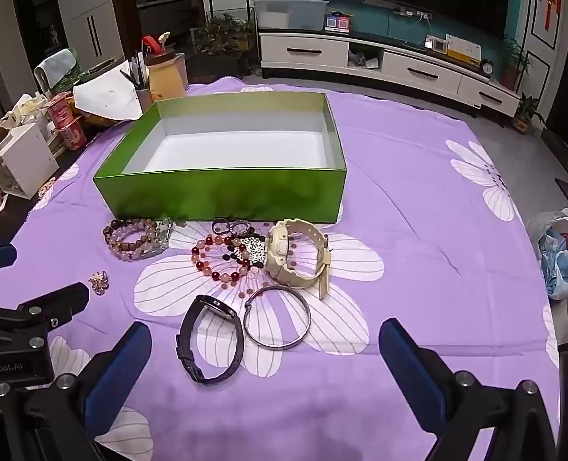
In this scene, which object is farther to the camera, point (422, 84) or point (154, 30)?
point (154, 30)

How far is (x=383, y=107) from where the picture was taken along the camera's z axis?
51.5 cm

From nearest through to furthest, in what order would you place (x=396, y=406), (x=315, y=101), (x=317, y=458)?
(x=317, y=458)
(x=396, y=406)
(x=315, y=101)

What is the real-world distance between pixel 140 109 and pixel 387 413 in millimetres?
610

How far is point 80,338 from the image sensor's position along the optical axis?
0.201 meters

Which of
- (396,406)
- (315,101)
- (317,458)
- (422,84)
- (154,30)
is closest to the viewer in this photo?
(317,458)

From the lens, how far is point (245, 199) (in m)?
0.273

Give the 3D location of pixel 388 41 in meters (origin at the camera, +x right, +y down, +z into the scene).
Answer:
(0.741, -1.307, 1.443)

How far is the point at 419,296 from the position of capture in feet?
0.789

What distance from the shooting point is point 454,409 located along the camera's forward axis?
55 millimetres

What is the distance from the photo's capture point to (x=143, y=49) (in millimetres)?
471

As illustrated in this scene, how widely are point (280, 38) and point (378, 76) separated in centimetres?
70.5

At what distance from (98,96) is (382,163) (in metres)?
0.580

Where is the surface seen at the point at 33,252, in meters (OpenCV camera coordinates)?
(-0.358, 0.026, 0.265)

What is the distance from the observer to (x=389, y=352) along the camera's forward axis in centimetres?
9.9

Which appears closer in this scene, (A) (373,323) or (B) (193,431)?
(B) (193,431)

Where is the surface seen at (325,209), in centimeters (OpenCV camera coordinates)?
(4.3, -2.2, 28.2)

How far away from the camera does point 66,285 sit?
0.782ft

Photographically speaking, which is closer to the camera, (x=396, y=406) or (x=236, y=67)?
(x=396, y=406)

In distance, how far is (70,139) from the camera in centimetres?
42.1

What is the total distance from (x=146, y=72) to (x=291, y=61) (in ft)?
4.770

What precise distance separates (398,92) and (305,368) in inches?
78.76

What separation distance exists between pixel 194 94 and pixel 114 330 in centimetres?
54.1
